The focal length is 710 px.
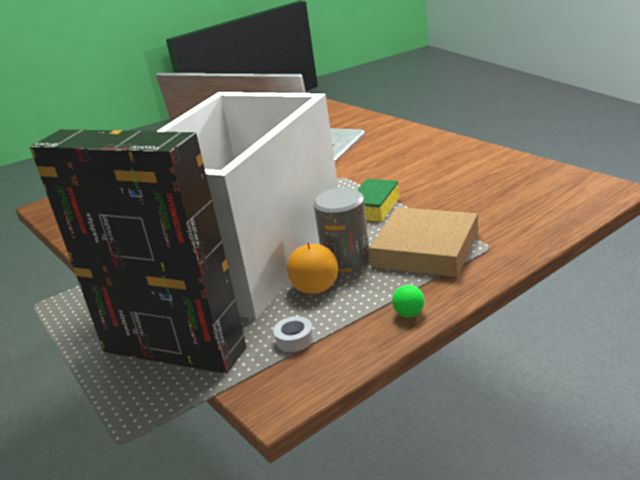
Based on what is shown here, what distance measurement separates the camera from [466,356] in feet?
6.290

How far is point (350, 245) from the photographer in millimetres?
1027

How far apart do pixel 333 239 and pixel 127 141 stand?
1.153 feet

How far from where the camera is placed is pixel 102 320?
927mm

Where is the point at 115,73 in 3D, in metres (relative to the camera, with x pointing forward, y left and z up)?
(3.843, 1.113, 0.906)

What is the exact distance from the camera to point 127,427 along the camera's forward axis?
2.709ft

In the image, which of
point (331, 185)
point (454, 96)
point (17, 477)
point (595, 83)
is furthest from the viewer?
point (454, 96)

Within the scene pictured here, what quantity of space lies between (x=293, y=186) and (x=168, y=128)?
0.210 m

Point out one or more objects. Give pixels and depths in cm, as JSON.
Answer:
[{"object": "can", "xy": [343, 227], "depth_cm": 101.1}, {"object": "ball", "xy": [408, 301], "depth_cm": 91.6}]

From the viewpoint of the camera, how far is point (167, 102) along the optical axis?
4.694ft

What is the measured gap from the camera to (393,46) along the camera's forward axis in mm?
4571

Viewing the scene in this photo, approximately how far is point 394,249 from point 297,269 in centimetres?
14.9

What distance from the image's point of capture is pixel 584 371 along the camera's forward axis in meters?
1.805

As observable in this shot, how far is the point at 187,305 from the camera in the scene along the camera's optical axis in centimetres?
84.8

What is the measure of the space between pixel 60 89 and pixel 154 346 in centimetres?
320.2

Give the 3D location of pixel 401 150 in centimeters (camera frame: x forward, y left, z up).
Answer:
(143.6, -16.6, 18.2)

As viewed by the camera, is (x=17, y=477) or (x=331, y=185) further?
(x=17, y=477)

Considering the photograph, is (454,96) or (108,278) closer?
(108,278)
